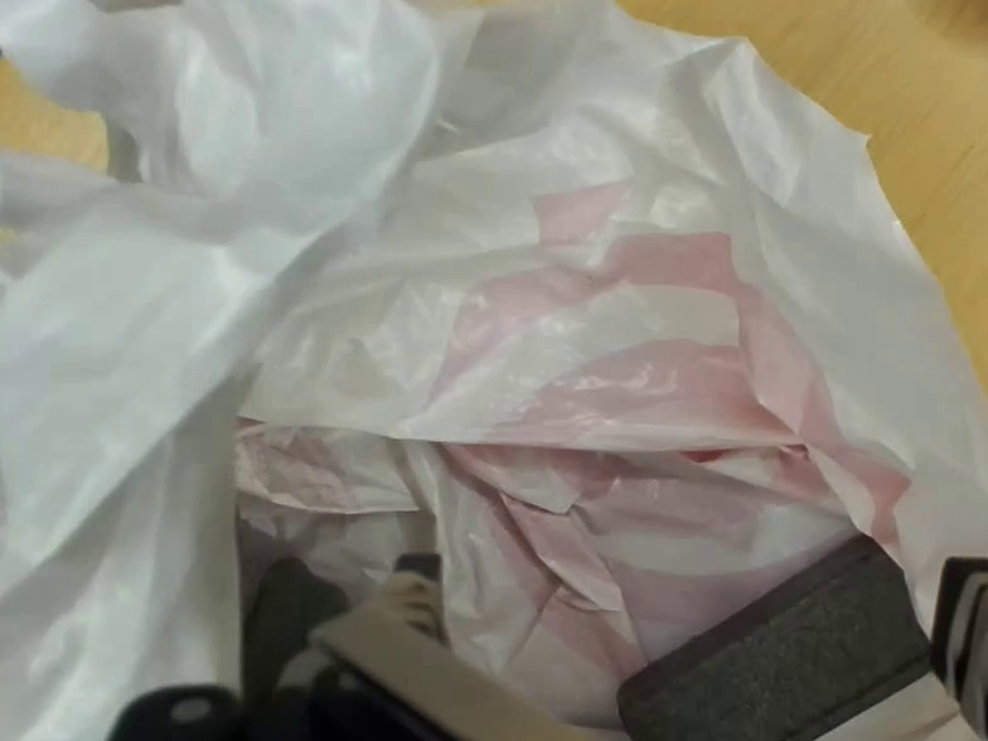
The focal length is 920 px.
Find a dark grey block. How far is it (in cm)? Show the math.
Pixel: (819, 650)
Opposite edges: (739, 611), (816, 736)
Span in the image = sqrt((816 - 739)^2 + (736 - 611)^2) = 147 px
True span ≈ 5.8 cm
Depth = focal length * true span / span in the image = 920 * 5.8 / 147 = 36.3 cm
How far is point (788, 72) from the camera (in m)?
0.336
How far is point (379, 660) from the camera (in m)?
0.110
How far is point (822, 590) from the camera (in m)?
0.358
